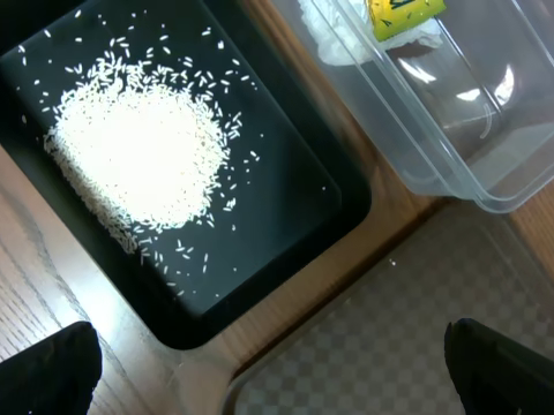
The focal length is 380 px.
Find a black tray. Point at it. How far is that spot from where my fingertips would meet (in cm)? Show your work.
Where the fingertips would meet: pixel (267, 340), depth ≈ 9.5 cm
Black tray: pixel (305, 200), depth ≈ 30.8 cm
Ahead = object depth - fingertip depth = 30.8 - 9.5 = 21.3 cm
Right of the fingertips ≈ 2.8 cm
Down from the fingertips ≈ -4.0 cm
Total distance = √(ahead² + right² + down²) = √(21.3² + 2.8² + (-4.0)²) = 21.9 cm
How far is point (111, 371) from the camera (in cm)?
29.0
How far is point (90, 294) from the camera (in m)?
0.287
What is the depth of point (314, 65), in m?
0.308
